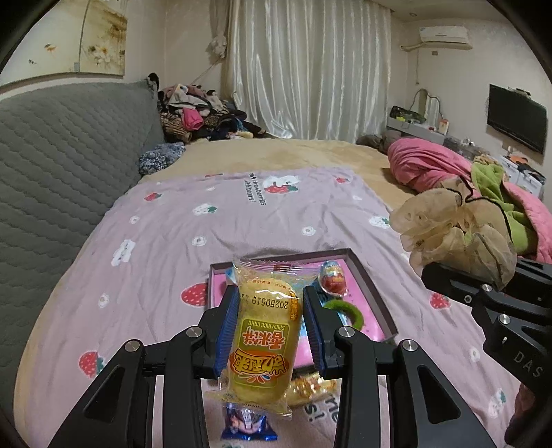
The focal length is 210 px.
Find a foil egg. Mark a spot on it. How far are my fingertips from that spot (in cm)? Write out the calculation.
Where the fingertips would meet: at (272, 291), depth ≈ 13.1 cm
Foil egg: at (332, 278), depth ≈ 37.1 cm
Ahead = object depth - fingertip depth = 37.1 - 13.1 = 24.0 cm
Right of the fingertips ≈ 10.8 cm
Down from the fingertips ≈ 4.2 cm
Straight-line distance = √(ahead² + right² + down²) = √(24.0² + 10.8² + 4.2²) = 26.7 cm
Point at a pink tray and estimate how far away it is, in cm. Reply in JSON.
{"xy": [374, 303], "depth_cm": 35.9}
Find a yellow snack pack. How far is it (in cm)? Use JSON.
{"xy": [264, 339], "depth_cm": 10.3}
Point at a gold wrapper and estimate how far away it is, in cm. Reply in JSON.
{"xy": [311, 388], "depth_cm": 23.7}
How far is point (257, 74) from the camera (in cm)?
185.4
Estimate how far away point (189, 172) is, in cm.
91.0
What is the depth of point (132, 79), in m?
1.059
